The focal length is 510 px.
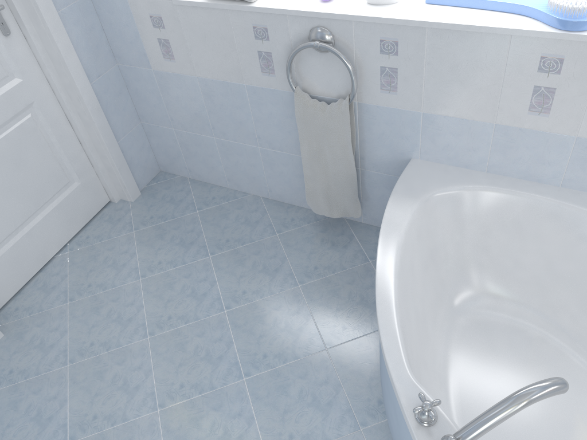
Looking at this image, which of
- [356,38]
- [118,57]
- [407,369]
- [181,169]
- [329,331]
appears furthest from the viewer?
[181,169]

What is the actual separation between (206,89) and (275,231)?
730 millimetres

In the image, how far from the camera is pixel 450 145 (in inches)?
74.3

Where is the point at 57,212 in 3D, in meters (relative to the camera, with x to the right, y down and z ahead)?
(-1.15, -0.03, 2.47)

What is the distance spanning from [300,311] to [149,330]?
25.1 inches

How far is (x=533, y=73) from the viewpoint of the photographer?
1.57 m

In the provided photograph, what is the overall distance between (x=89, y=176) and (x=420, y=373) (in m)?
1.87

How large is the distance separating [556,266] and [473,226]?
32 cm

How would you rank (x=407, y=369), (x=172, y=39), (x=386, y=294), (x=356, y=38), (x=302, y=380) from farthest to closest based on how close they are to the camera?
(x=172, y=39), (x=302, y=380), (x=356, y=38), (x=386, y=294), (x=407, y=369)

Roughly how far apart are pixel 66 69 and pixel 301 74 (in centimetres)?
104

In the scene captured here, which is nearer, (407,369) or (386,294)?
(407,369)

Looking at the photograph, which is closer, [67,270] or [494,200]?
[494,200]

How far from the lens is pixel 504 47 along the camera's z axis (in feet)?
5.10

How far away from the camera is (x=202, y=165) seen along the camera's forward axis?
268 cm

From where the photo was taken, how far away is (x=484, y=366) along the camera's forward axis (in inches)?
71.4

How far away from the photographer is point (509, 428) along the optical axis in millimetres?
1656

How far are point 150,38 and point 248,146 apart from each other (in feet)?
2.09

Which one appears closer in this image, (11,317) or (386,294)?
(386,294)

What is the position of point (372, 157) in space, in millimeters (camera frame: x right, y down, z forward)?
(328, -260, 2102)

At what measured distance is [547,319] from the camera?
1.88m

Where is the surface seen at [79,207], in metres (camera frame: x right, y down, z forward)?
(-1.09, -0.06, 2.58)

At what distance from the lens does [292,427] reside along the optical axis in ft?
5.81

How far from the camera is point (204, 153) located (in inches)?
103
